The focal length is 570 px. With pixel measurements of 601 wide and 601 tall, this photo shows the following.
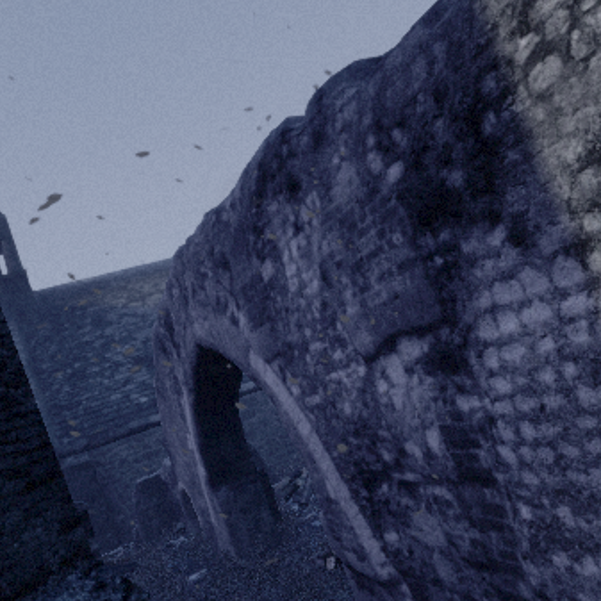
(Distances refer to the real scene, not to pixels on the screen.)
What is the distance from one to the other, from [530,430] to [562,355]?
0.43 m

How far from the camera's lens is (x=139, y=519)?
12541 millimetres

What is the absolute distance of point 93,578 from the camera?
259 cm

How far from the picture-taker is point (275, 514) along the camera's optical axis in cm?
994

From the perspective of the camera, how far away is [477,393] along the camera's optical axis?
300cm

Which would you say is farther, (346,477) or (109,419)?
(109,419)

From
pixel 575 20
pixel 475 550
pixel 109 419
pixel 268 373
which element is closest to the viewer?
pixel 575 20

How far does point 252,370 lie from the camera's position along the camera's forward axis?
18.5 ft

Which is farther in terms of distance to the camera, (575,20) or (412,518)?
(412,518)

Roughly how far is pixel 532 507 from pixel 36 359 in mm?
17619

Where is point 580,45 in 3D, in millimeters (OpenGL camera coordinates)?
(892, 822, -2158)

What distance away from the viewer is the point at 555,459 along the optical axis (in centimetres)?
264

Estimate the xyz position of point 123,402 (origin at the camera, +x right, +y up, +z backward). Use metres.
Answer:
(-5.28, -3.04, -16.09)

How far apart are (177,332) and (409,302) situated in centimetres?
543

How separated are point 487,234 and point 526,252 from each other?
212 mm

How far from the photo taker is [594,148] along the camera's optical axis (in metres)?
2.20

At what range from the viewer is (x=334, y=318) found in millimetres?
4019

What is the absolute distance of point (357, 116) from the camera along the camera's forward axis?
329 cm

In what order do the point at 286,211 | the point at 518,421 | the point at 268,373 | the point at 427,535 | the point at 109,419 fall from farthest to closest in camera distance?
the point at 109,419
the point at 268,373
the point at 286,211
the point at 427,535
the point at 518,421

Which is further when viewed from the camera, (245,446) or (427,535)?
(245,446)

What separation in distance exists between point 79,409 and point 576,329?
15558mm

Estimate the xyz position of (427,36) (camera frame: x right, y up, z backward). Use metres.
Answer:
(0.52, 1.14, -2.76)

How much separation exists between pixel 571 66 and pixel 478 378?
140cm
